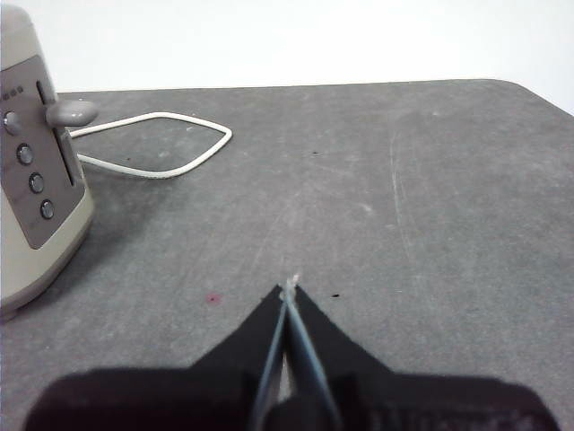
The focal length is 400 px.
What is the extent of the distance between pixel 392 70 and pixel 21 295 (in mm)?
627

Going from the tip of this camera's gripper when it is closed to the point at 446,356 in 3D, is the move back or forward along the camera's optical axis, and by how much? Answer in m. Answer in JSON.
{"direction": "forward", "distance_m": 0.110}

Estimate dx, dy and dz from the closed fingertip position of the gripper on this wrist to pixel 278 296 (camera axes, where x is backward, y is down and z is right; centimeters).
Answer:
(1.6, -0.2, -0.4)

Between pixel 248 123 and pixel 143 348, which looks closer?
pixel 143 348

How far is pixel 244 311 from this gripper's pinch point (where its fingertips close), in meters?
0.154

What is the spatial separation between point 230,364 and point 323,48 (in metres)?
0.664

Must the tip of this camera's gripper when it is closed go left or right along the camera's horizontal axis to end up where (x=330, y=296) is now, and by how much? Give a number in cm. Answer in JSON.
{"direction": "right", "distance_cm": 2.6}

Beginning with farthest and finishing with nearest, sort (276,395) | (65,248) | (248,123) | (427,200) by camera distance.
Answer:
(248,123)
(427,200)
(65,248)
(276,395)

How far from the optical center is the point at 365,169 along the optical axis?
0.447m

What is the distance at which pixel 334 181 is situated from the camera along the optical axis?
426 mm

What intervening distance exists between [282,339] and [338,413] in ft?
0.148

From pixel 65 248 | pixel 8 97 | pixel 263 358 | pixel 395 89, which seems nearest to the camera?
pixel 263 358

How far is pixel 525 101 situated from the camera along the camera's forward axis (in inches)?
24.23

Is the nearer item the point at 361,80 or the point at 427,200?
the point at 427,200

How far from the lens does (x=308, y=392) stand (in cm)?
9.0

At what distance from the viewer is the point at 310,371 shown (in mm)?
88

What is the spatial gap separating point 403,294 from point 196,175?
26.3cm

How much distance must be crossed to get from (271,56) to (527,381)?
0.596 m

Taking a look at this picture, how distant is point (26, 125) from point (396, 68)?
0.587 m

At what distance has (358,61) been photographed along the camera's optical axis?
683 mm

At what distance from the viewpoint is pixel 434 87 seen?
689mm

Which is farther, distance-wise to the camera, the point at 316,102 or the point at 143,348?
the point at 316,102

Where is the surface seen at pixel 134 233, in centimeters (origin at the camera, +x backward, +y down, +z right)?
(-35.6, 1.7, -14.0)

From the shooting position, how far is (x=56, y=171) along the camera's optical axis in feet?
0.939

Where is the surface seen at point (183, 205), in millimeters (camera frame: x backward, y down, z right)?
(-394, -9, -108)

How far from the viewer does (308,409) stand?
9.1cm

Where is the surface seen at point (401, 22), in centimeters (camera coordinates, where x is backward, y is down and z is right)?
(-64.9, -30.5, 17.1)
